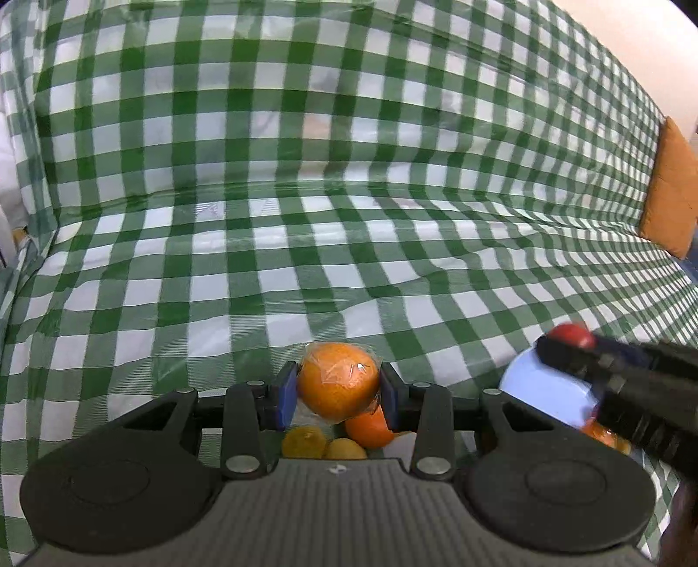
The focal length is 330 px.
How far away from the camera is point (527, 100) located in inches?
15.26

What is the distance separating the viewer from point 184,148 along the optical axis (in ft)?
0.991

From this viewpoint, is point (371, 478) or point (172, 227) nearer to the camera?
point (371, 478)

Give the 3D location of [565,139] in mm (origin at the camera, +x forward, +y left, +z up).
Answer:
(443, -416, 279)

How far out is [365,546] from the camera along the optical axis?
39mm

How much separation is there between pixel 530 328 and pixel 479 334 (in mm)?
74

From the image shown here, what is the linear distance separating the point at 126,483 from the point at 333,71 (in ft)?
1.270

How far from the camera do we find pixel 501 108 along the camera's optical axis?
388 millimetres

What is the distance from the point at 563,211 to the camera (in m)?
0.535

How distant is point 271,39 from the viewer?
0.841ft

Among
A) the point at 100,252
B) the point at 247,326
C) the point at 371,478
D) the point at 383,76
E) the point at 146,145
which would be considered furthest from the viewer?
the point at 383,76

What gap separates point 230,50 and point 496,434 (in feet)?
1.214

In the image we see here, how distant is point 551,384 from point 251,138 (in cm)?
40.4

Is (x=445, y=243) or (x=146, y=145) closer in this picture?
(x=146, y=145)

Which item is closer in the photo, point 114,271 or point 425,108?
point 114,271

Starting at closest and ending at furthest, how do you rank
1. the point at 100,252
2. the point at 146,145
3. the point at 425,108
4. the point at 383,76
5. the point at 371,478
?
the point at 371,478
the point at 100,252
the point at 146,145
the point at 383,76
the point at 425,108

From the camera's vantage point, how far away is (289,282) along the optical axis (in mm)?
281

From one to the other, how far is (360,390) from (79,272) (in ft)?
0.935

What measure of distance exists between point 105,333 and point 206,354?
88 millimetres

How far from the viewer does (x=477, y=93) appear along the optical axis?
1.213 feet

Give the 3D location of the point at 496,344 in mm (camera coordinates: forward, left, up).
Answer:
(275, -145, -50)

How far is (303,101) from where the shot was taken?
320 mm

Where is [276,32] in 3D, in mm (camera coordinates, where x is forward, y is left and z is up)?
(253, 66, 270)
